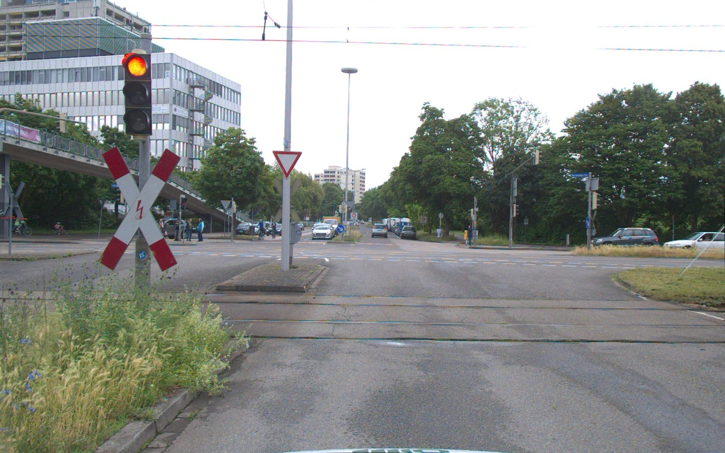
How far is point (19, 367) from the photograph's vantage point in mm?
3783

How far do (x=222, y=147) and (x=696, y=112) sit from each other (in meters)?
41.1

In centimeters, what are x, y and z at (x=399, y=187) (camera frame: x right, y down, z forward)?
(345, -372, 6766)

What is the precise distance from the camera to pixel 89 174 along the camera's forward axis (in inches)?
1863

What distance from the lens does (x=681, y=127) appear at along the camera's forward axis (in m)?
53.4

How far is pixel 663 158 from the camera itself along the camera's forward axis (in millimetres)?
51777

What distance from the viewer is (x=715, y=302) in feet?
44.1

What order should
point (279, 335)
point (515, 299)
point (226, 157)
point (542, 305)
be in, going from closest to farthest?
point (279, 335), point (542, 305), point (515, 299), point (226, 157)

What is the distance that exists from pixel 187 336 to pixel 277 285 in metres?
7.62

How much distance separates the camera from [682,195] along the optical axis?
5077 cm

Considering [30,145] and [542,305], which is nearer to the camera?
[542,305]

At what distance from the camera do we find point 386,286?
14.6 m

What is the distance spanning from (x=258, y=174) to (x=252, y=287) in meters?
38.3

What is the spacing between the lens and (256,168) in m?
50.6

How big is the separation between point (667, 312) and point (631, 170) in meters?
43.7

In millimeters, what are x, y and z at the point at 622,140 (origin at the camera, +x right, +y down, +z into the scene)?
(21700, -6717, 52086)

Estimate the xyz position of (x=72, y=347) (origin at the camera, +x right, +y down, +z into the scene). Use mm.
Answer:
(-2389, 958, 4917)

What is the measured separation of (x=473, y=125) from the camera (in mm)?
66715

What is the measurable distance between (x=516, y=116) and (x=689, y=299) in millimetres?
55904

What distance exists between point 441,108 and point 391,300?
192 feet

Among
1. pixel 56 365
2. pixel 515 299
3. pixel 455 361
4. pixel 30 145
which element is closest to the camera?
pixel 56 365

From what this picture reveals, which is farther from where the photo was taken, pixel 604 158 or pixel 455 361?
pixel 604 158

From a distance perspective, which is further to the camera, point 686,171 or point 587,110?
point 587,110
